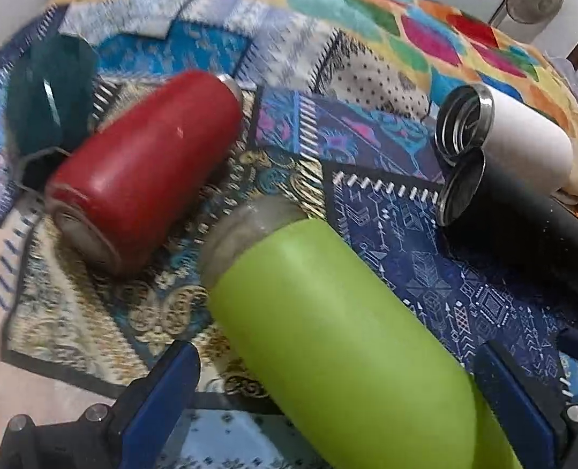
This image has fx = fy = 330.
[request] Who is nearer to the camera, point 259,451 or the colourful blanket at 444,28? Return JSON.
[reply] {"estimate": "point 259,451"}
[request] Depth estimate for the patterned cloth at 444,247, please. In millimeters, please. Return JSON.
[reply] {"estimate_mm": 208}
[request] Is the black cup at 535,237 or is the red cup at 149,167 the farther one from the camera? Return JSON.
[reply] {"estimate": "black cup"}
